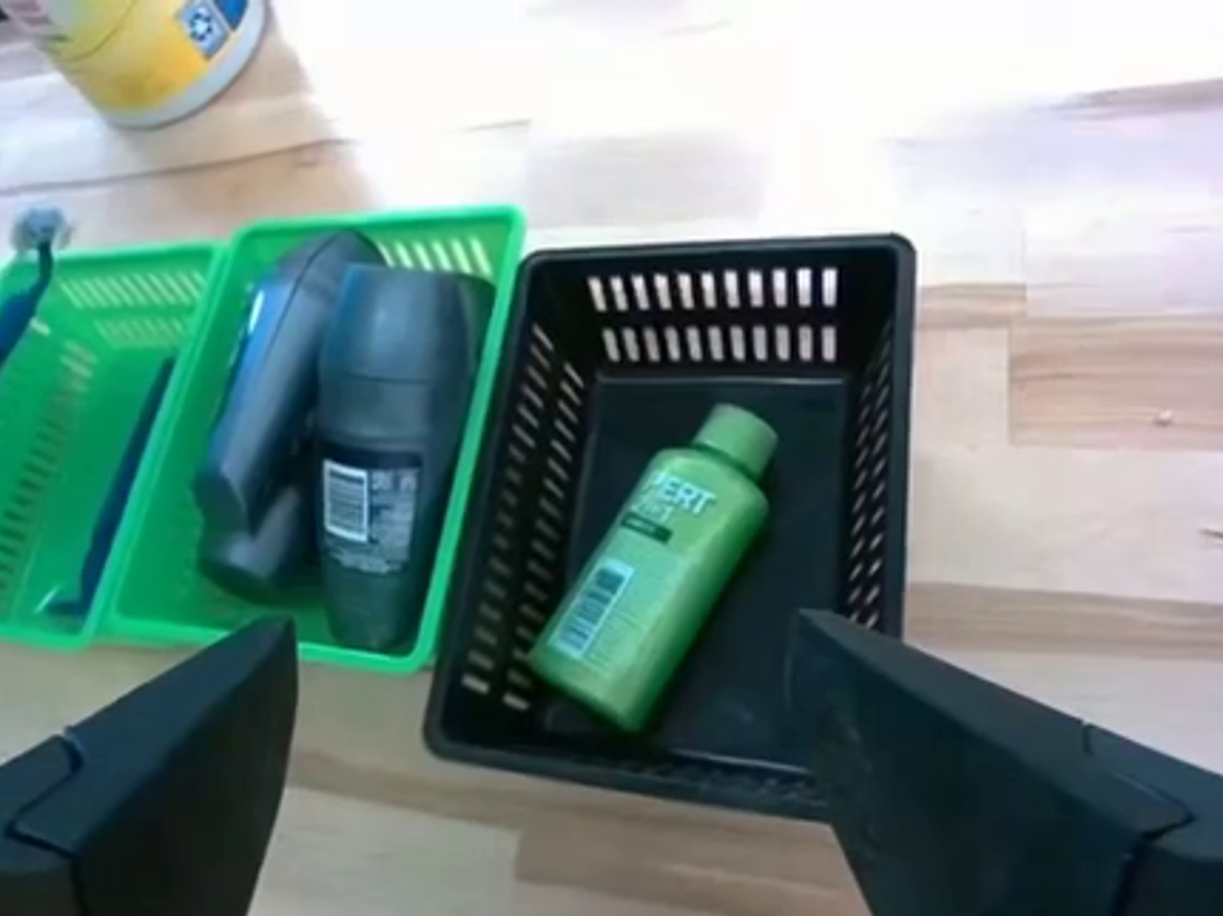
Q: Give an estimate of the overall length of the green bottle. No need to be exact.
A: 10 cm
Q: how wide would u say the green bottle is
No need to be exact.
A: 4 cm
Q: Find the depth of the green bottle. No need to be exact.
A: 26 cm
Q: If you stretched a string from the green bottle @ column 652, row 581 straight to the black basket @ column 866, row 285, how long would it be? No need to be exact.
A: 10 cm
